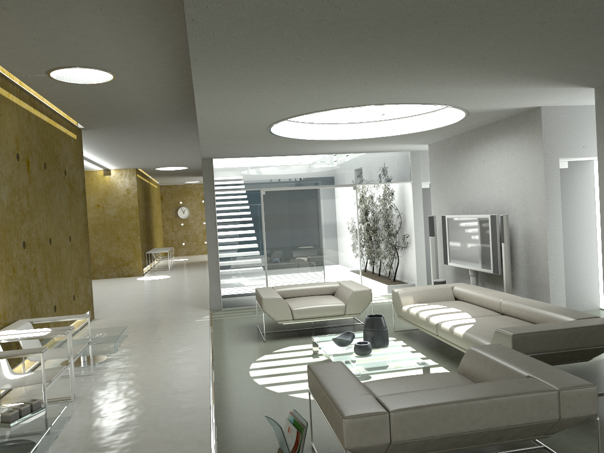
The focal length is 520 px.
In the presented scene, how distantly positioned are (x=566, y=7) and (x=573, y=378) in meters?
2.12

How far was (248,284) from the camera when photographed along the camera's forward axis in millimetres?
9440

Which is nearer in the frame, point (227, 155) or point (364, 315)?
point (364, 315)

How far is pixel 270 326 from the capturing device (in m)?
7.68

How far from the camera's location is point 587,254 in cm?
634

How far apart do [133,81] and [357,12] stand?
4067mm

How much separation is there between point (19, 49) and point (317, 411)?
424cm

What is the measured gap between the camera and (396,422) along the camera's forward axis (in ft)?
8.90

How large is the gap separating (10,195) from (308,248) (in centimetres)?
516

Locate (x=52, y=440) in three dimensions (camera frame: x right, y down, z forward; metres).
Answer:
(-1.68, 1.45, 3.53)

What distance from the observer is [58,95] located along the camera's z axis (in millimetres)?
6653

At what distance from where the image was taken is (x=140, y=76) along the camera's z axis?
19.6 feet

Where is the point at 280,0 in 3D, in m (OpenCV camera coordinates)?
(-0.11, -1.14, 2.63)

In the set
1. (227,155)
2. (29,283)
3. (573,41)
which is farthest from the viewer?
(227,155)

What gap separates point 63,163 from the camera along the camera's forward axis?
7822 mm

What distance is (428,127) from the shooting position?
24.0 ft

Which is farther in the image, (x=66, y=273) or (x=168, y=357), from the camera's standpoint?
(x=66, y=273)

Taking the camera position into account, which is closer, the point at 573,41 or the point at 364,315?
the point at 573,41

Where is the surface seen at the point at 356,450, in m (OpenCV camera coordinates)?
(0.28, 1.15, 2.70)

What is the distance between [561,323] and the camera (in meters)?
4.39

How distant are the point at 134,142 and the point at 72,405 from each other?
7.08 meters

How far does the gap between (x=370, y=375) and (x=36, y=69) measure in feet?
15.3

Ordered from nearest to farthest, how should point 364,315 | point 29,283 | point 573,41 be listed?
point 573,41 → point 29,283 → point 364,315
